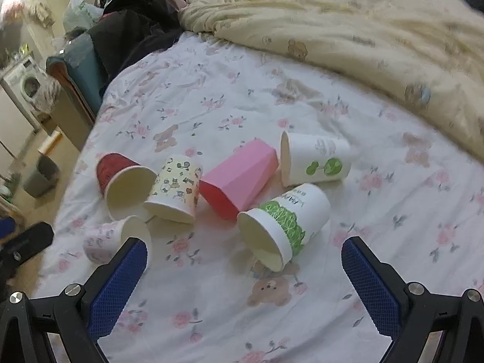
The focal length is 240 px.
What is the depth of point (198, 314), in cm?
22.1
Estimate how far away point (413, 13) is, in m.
0.45
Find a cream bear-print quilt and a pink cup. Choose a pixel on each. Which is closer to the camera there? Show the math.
Cream bear-print quilt: pixel (213, 333), depth ≈ 20.3 cm
Pink cup: pixel (230, 185), depth ≈ 26.0 cm
Depths: 20.3 < 26.0
Answer: cream bear-print quilt
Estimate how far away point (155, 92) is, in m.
0.54
